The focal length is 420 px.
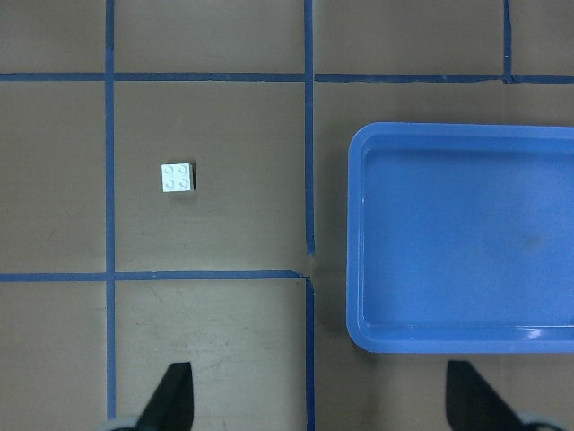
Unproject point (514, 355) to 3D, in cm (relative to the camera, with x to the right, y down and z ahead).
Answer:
(27.9, 17.1, 51.4)

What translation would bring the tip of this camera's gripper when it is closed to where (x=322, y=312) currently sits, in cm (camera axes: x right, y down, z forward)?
(2.8, 5.9, 34.7)

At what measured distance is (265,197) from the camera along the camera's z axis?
50.5 centimetres

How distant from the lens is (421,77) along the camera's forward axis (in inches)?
20.07

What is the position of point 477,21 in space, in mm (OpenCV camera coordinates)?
(232, -242, 512)

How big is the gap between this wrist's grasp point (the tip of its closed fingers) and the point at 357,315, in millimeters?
327

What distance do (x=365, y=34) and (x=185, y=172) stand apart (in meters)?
0.28

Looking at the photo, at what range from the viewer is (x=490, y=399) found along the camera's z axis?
0.12 m

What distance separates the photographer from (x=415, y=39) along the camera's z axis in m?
0.51

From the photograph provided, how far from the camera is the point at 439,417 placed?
1.678 feet

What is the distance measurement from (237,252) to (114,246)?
0.484ft

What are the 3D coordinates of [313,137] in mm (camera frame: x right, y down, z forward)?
(29, -97, 506)

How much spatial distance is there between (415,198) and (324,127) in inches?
5.59

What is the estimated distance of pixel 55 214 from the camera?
1.634 ft

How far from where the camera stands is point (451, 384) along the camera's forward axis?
0.461 ft

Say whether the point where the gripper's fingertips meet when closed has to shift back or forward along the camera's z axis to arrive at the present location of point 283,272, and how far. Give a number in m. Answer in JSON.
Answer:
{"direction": "forward", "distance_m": 0.345}

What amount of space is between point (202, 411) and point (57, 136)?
37.4 centimetres

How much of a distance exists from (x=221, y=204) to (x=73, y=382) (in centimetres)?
27.9

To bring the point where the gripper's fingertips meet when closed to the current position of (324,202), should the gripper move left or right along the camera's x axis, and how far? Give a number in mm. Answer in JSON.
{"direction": "right", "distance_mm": 30}

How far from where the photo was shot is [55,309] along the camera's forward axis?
1.634ft

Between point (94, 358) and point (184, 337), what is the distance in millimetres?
110

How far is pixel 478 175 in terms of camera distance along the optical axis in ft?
1.67
